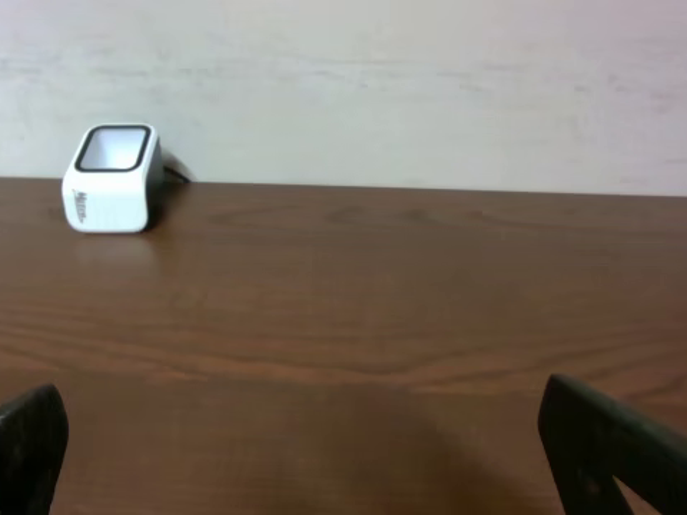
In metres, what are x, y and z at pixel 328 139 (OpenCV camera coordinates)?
(-0.020, -0.147, 0.578)

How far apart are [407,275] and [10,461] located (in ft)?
1.254

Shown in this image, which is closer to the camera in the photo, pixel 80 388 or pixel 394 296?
pixel 80 388

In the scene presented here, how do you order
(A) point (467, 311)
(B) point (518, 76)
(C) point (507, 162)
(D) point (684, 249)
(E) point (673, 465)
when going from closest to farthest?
(E) point (673, 465) < (A) point (467, 311) < (D) point (684, 249) < (B) point (518, 76) < (C) point (507, 162)

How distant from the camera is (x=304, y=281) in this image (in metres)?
0.420

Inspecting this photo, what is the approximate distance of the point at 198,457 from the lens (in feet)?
0.860

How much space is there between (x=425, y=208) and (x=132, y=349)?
0.365 metres

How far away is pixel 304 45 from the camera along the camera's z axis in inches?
20.50

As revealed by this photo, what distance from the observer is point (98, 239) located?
466mm

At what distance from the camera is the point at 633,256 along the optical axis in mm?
485

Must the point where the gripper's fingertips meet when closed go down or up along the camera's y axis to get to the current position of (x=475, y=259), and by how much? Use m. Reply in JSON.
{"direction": "up", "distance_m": 0.032}

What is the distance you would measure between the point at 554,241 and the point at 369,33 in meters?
0.298

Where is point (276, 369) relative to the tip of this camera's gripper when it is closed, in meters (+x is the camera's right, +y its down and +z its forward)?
(-0.037, 0.045, 0.231)

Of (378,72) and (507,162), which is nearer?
(378,72)

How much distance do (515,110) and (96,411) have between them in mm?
531

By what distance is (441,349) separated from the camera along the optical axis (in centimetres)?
35.2

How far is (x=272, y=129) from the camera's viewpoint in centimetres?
57.0

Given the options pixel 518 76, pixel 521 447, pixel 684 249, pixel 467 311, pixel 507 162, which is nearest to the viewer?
pixel 521 447

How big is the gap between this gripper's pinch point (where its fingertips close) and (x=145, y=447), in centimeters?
21.6

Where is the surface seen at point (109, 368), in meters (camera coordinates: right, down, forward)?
(-0.167, 0.079, 0.315)

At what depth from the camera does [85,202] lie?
0.453 meters

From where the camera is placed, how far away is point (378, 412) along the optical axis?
0.300 meters

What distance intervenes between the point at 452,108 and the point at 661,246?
262mm

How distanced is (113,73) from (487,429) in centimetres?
54.3

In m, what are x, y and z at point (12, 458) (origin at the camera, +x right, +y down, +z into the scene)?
(-0.054, 0.033, 0.070)

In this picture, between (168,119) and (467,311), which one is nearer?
(467,311)

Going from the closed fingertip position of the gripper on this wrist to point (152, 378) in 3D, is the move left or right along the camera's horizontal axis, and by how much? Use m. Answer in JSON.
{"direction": "left", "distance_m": 0.122}
